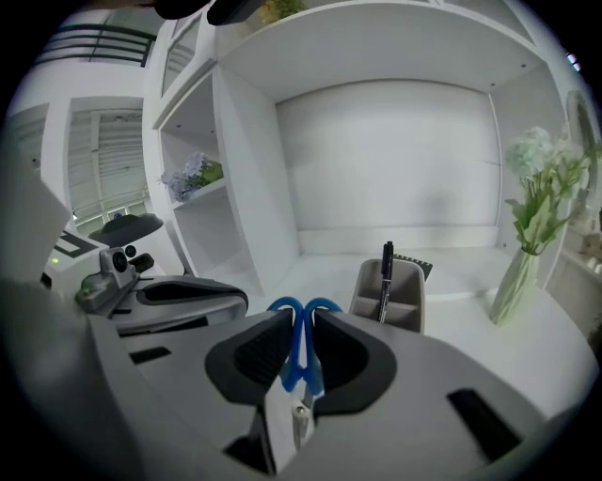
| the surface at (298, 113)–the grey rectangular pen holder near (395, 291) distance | 51.2 cm |
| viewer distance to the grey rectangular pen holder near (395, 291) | 19.9 cm |
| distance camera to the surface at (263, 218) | 30.4 cm |
